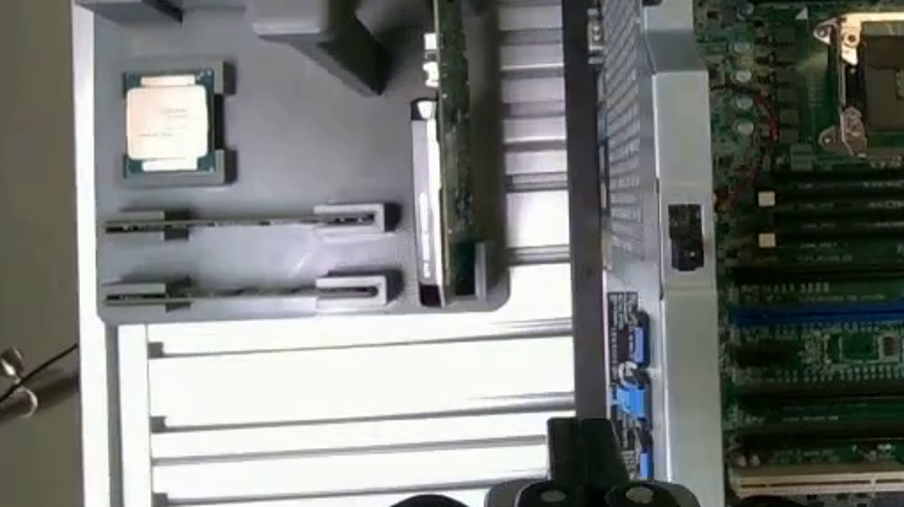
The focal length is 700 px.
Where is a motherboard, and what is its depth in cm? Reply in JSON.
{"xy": [899, 59], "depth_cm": 36.1}
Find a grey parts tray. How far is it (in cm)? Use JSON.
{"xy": [261, 243], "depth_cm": 36.9}
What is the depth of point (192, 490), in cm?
37.2
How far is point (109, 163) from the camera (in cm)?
37.0
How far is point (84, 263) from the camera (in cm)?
37.5
